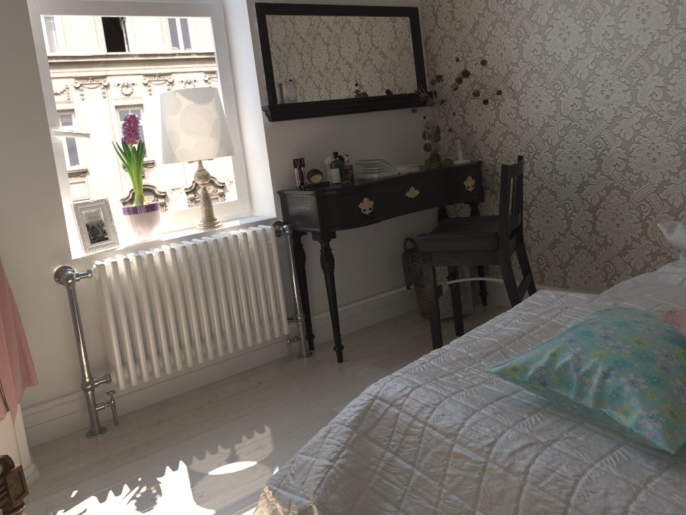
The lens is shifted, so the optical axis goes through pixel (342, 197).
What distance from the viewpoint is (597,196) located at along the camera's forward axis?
274 centimetres

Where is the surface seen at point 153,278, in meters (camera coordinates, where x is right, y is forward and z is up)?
(-0.78, 2.43, -0.33)

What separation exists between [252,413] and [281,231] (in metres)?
0.85

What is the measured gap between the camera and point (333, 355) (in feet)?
9.48

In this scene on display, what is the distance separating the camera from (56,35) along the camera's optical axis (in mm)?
2588

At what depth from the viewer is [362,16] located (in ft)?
10.5

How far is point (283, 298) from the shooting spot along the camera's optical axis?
2.77 m

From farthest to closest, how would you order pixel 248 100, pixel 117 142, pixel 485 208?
pixel 485 208 → pixel 248 100 → pixel 117 142

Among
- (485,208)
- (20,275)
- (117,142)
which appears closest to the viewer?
(20,275)

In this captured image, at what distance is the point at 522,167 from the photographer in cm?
253

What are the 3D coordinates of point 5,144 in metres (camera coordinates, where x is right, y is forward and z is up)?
(-1.29, 2.26, 0.20)

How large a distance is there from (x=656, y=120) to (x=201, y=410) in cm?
224

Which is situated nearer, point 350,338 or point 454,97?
point 350,338

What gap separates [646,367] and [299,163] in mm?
2209

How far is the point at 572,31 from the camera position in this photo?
270 centimetres

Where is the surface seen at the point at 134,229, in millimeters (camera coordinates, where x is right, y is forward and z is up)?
(-918, 2601, -137)

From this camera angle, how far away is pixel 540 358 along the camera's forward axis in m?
1.09

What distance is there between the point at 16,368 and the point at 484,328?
1.56 metres

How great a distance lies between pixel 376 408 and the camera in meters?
1.27

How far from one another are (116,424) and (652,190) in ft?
8.01

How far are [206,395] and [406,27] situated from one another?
2.24 meters

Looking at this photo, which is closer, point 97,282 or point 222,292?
point 97,282
